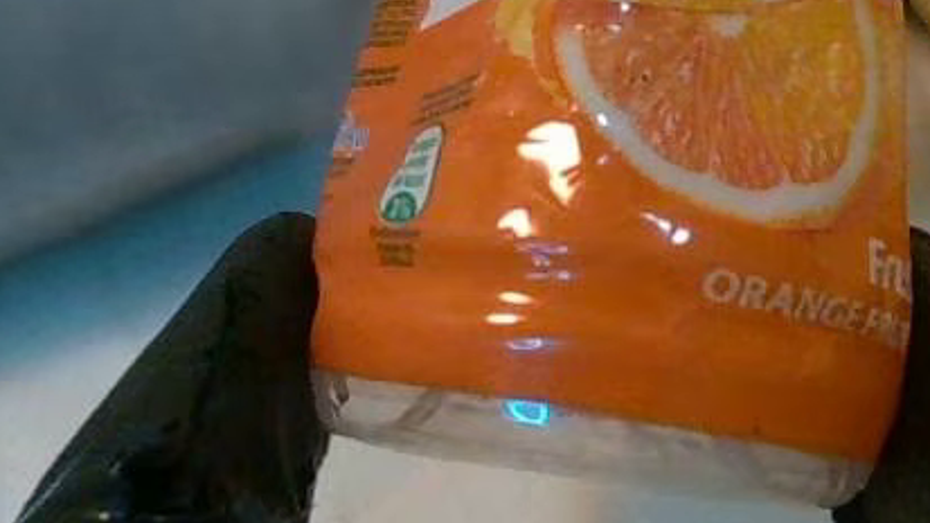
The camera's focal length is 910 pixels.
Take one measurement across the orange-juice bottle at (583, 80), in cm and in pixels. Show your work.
True size ≈ 4.9 cm
Opposite edges: (357, 78), (906, 83)
Size in the image = √((906 - 357)² + (83 - 78)²) = 549 px
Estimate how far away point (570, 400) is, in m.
0.07
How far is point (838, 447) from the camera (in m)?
0.07
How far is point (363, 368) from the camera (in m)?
0.07
